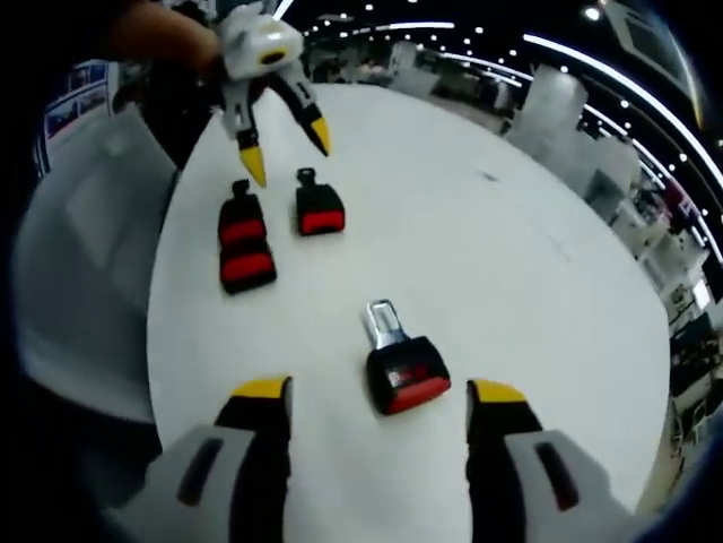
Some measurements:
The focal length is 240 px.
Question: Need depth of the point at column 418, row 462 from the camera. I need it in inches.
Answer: It's roughly 5.0 in from the lens.

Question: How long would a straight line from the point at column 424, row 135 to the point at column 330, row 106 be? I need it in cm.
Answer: About 38.0 cm, straight-line.

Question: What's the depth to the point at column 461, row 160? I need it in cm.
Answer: Roughly 48.6 cm.

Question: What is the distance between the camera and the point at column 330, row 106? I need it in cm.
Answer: That's 68.8 cm.

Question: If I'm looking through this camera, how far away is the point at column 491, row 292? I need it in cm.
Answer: Approximately 23.4 cm.

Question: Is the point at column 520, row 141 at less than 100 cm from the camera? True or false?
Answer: False.

